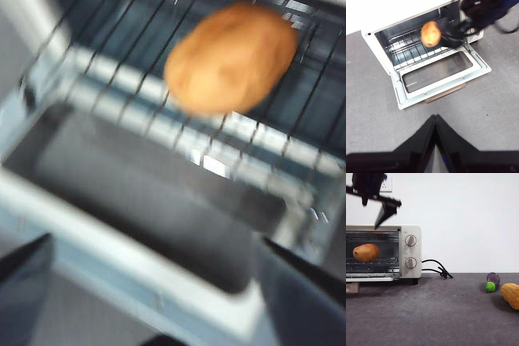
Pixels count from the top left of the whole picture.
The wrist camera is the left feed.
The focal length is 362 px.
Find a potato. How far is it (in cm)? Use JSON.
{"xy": [230, 58], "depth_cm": 21.8}
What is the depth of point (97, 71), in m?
0.316
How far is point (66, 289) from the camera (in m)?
0.296
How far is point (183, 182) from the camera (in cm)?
31.8
